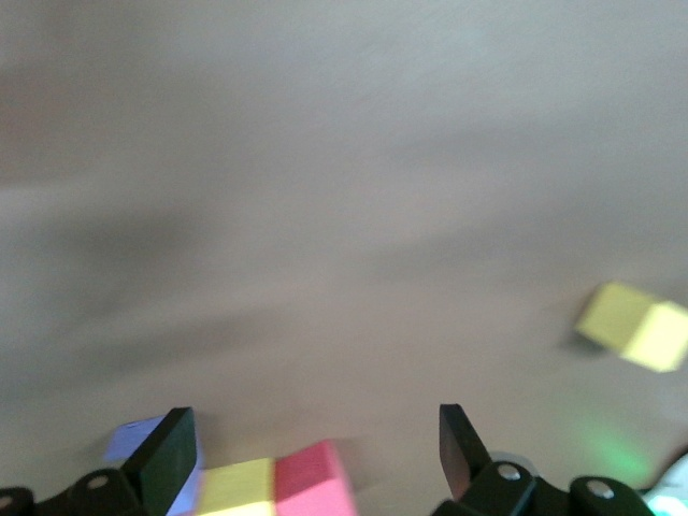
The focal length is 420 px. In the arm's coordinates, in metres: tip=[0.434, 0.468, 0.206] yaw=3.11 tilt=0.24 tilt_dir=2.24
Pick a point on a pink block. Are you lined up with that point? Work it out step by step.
Pink block: pixel (312, 483)
Going straight down, the gripper lands at: (293, 258)
Offset right in the image: about 0.006 m
Offset up in the image: about -0.197 m
Image right, in the arm's axes = (cos(yaw), sin(yaw)) = (cos(3.11), sin(3.11)) = (-1.000, 0.032)
Image up, in the arm's axes = (-sin(yaw), cos(yaw)) = (-0.032, -1.000)
Move = offset right * image right + offset up * image up = 0.006 * (-1.000, 0.032) + (-0.197) * (-0.032, -1.000) = (0.000, 0.197) m
New position = tip + move = (0.434, 0.468) + (0.000, 0.197) = (0.434, 0.665) m
Distance to move = sqrt(0.000^2 + 0.197^2) = 0.197 m
Lined up (within 0.02 m)? 0.197 >= 0.02, so no
